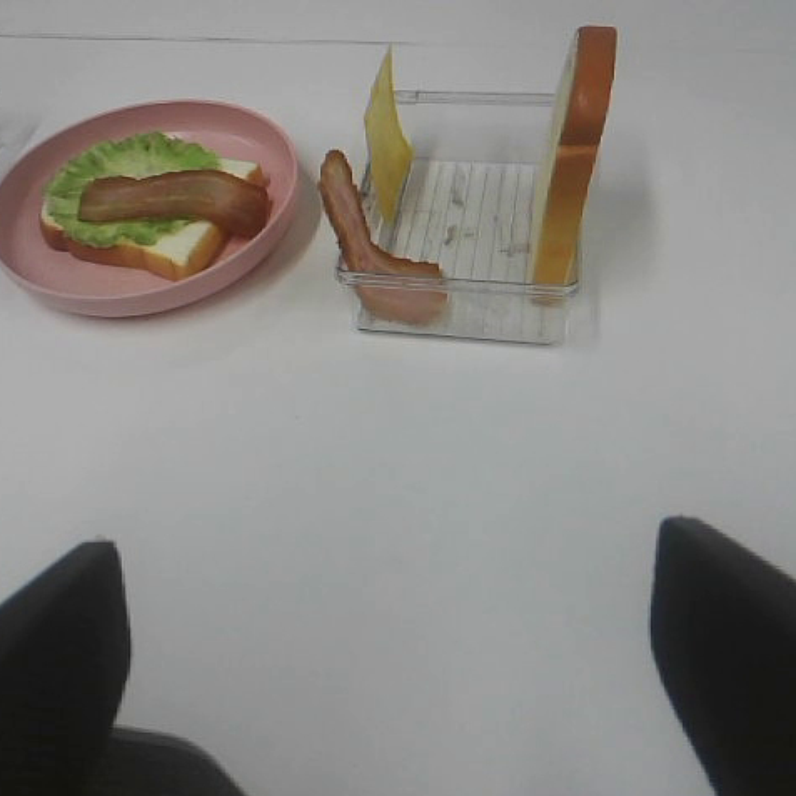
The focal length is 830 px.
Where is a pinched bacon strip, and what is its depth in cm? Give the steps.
Position in the image: (214, 196)
Edge pixels: (84, 189), (268, 207)
Apparent size = sqrt((268 - 84)^2 + (207 - 189)^2) = 185 px
Physical size ≈ 12.1 cm
Depth = focal length * physical size / apparent size = 830 * 12.1 / 185 = 54.3 cm
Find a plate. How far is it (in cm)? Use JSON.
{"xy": [72, 284], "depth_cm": 52.8}
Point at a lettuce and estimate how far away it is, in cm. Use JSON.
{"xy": [144, 154], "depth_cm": 58.1}
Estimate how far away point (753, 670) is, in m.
0.09
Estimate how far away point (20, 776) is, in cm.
8.7
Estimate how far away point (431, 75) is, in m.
0.67
